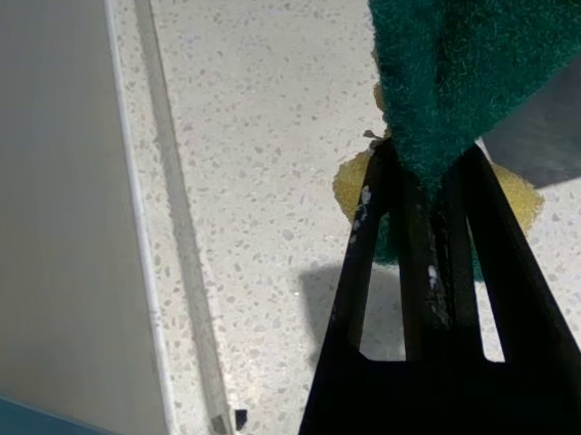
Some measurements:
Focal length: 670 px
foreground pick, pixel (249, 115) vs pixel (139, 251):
Pixel (139, 251)
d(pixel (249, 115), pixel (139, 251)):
11 cm
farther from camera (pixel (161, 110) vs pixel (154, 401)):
Pixel (161, 110)
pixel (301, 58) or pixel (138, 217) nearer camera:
Pixel (138, 217)
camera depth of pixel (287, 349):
30 cm
